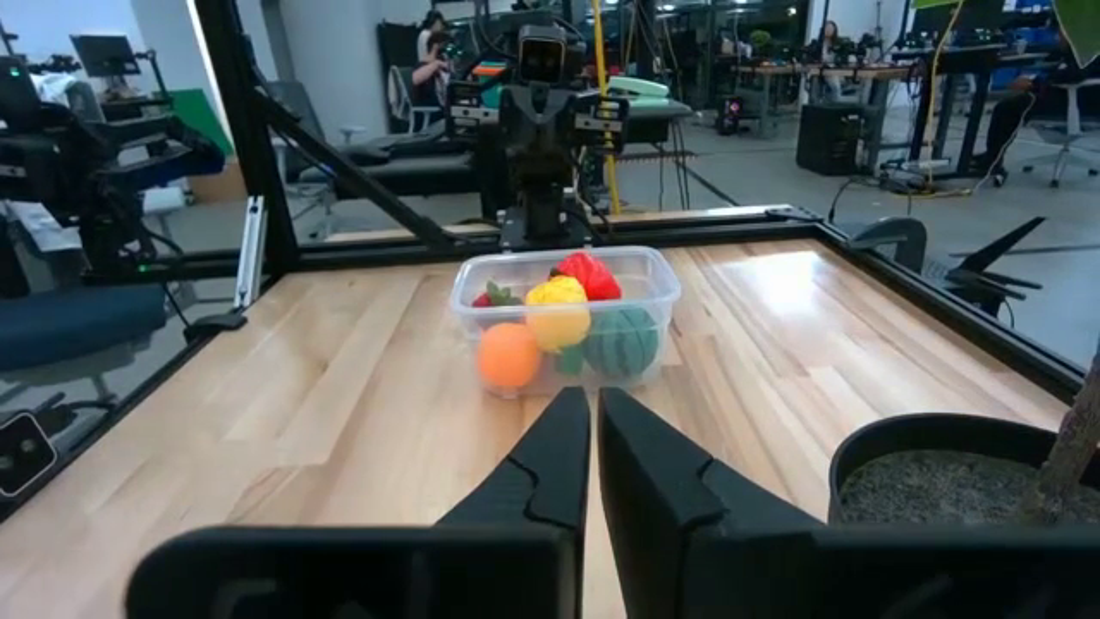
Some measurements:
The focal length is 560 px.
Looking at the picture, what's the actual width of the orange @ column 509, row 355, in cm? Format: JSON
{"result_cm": 4.7}
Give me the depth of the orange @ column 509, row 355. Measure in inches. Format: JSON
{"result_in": 16.4}
